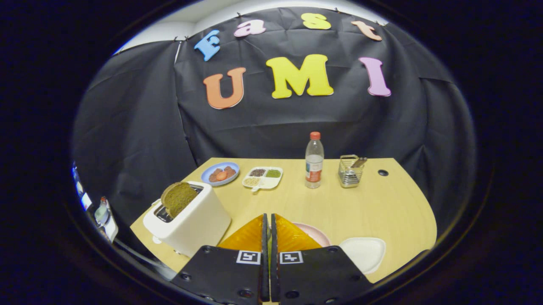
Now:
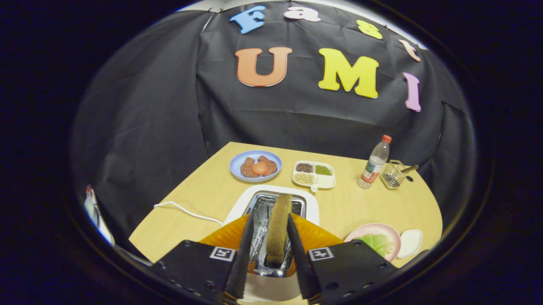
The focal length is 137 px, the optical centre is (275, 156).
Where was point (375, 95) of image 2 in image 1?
[330, 92]
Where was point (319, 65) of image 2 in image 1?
[269, 77]
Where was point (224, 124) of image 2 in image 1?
[207, 144]
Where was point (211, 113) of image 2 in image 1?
[195, 135]
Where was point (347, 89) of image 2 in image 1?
[299, 93]
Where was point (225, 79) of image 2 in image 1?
[200, 106]
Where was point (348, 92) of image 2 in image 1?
[302, 95]
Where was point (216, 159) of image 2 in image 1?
[197, 171]
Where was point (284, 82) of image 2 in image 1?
[244, 100]
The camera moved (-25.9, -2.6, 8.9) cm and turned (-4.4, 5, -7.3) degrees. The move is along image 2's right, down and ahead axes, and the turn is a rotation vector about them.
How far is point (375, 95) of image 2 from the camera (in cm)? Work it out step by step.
In image 1: (330, 92)
Lens distortion: too large to triangulate
Estimated depth: about 54.8 cm
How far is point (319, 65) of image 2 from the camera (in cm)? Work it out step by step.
In image 1: (269, 77)
Lens distortion: too large to triangulate
Estimated depth: about 55.1 cm
